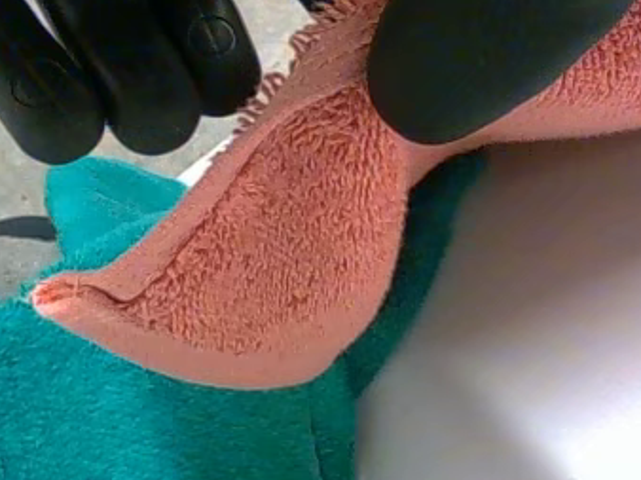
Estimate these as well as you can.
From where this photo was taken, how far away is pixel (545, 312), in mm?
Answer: Estimated at 276 mm.
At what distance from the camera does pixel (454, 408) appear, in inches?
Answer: Depth: 10.4 in.
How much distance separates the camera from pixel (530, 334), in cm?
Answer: That's 27.2 cm.
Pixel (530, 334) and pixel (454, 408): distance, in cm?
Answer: 3.7 cm
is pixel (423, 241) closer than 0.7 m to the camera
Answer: Yes
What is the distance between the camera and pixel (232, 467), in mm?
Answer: The camera is 204 mm from pixel (232, 467).
